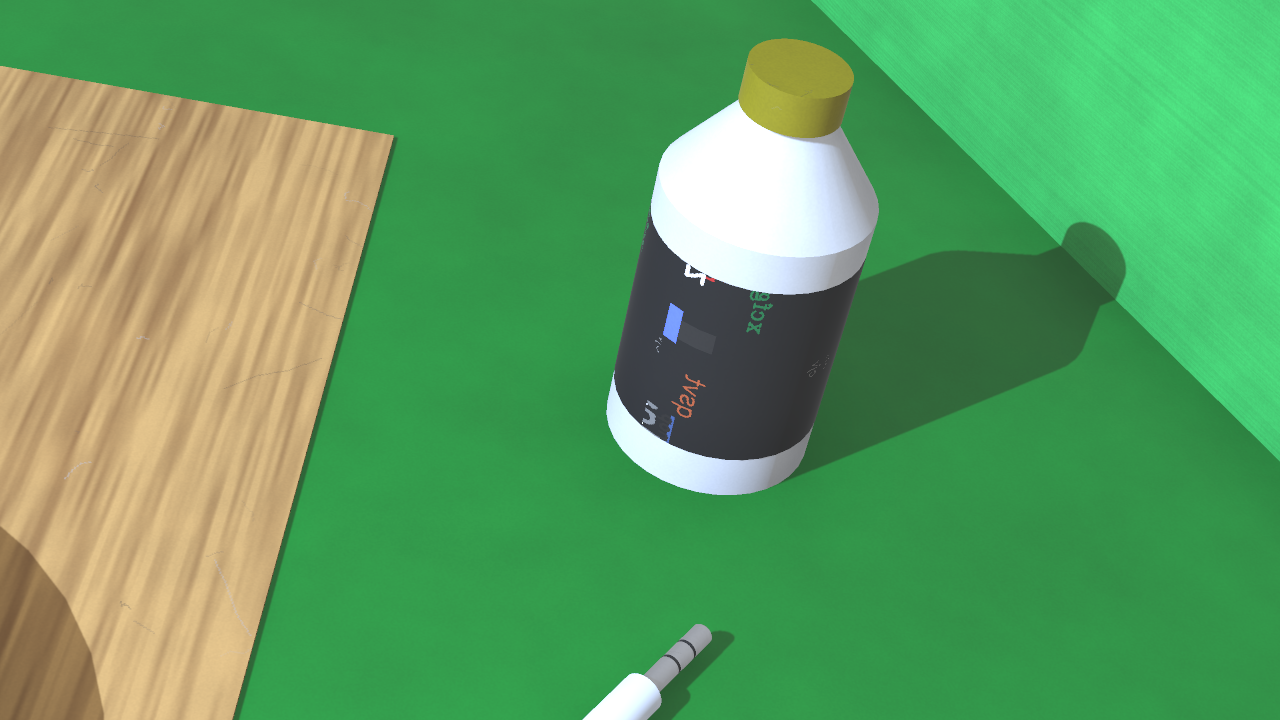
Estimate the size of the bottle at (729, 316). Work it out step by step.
Physical size ≈ 14.2 cm
Endpoints: (678, 486), (813, 43)
Size in pixels = √((813 − 678)² + (486 − 43)²) = 463 px
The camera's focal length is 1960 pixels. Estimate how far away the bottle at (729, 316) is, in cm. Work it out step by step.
Depth = focal length × physical size / size in pixels = 1960 × 14.2 / 463 = 60.1 cm
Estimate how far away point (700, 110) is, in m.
0.765
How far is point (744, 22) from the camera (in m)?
0.823
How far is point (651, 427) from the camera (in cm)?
59.3
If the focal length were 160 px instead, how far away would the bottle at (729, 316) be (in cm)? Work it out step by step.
Depth = focal length × physical size / size in pixels = 160 × 14.2 / 463 = 4.9 cm
